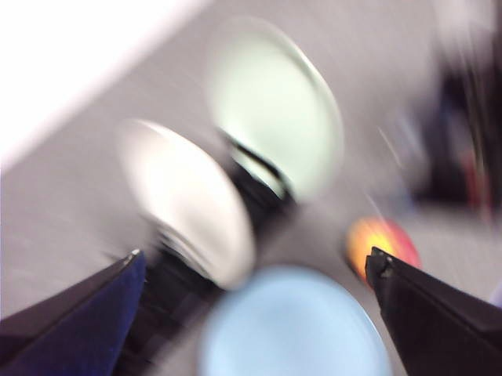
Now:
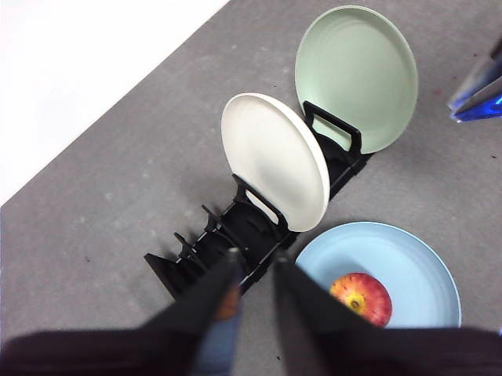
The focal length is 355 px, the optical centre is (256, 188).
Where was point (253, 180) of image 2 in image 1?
[173, 222]
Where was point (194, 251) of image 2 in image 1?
hidden
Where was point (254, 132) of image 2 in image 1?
[169, 171]
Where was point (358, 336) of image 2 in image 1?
on the gripper
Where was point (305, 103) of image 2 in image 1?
[229, 137]
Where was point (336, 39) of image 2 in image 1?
[255, 72]
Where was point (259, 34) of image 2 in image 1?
[192, 65]
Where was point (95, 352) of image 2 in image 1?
on the gripper
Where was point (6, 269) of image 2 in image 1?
out of view
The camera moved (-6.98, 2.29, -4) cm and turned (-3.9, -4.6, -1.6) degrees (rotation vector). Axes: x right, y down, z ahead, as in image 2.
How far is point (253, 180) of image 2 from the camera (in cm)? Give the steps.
Same point in image 1: (173, 222)
Lens distortion: small
Without the rotation = (173, 222) rotated by (3.9, 4.6, 1.6) degrees = (202, 196)
Parallax in x = 202 - 253 = -51 px
Pixels from centre = 202 - 256 = -54 px
Depth = (focal length * move right - pixels from centre * move ahead) / parallax = (355 * (-6.98) - (-54) * (-4)) / (-51) = (-2477.9 - 216) / (-51) = -2693.9 / (-51) = 52.8 cm
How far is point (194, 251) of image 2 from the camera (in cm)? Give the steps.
Same point in image 1: hidden, so can't triangulate
Estimated depth ≈ 53.7 cm
